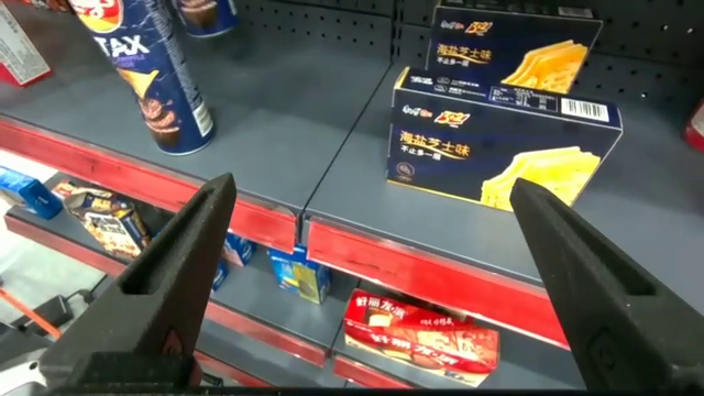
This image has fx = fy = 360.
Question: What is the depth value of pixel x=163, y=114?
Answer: Approximately 0.355 meters.

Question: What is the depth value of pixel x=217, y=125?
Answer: Approximately 0.431 meters.

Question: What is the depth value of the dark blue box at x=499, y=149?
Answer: Approximately 0.309 meters.

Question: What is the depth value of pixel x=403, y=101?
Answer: Approximately 0.302 meters.

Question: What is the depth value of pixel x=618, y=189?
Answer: Approximately 0.361 meters.

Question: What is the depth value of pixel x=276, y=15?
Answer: Approximately 0.537 meters.

